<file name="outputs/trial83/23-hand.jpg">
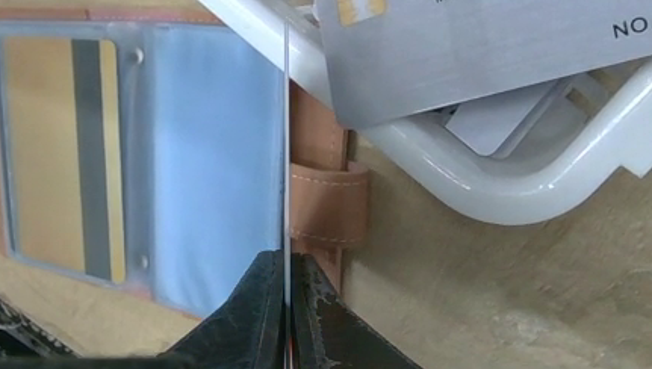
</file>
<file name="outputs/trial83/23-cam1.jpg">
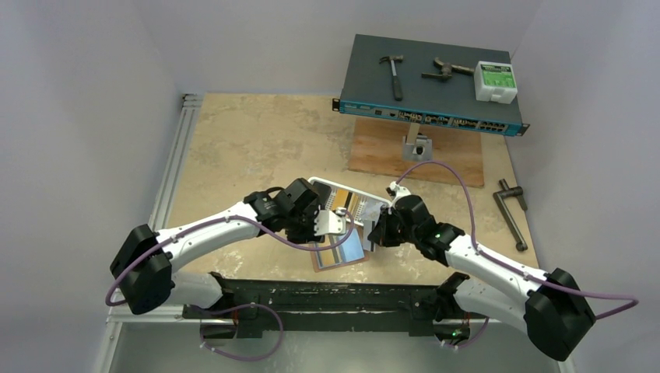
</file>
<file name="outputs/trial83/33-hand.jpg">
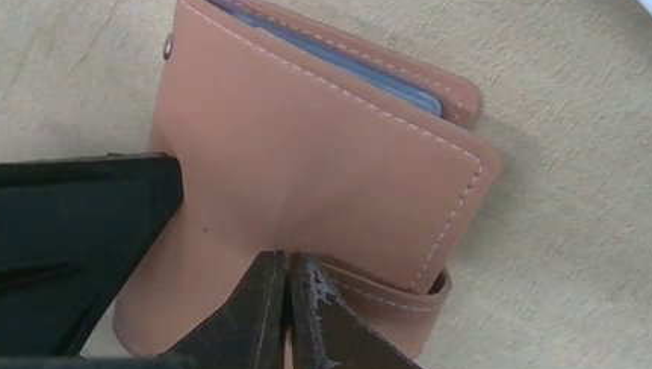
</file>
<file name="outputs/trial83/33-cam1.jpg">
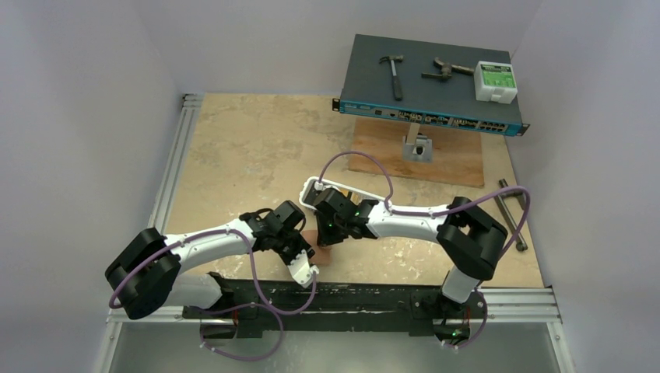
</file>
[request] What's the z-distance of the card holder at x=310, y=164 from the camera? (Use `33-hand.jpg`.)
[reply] It's 14.5 cm away.
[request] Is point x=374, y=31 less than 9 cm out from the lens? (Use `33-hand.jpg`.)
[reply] nope
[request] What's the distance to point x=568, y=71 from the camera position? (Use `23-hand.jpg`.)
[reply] It's roughly 12.2 cm from the lens.
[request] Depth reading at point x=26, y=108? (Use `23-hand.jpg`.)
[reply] About 23.4 cm from the camera.
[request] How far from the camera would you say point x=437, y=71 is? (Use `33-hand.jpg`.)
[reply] About 14.3 cm.
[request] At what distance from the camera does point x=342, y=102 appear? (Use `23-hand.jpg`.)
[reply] I'd estimate 14.4 cm.
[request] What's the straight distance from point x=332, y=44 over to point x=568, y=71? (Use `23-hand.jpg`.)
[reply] I get 5.0 cm.
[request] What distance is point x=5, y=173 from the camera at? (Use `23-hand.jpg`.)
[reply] 24.8 cm, roughly.
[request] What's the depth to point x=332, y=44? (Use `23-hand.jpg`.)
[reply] 14.5 cm from the camera.
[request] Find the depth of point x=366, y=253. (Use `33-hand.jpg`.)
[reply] 14.8 cm, roughly.
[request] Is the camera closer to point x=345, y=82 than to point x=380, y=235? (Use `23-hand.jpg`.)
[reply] yep
